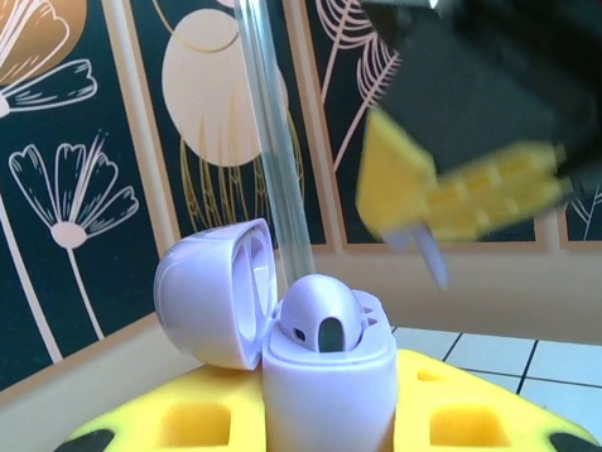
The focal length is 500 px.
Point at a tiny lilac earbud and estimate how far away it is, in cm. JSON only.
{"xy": [322, 317], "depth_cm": 7.0}
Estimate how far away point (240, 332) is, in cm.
7.1
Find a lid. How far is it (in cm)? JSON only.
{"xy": [216, 277], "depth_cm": 7.1}
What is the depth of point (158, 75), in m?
0.70
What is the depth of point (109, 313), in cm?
61.5
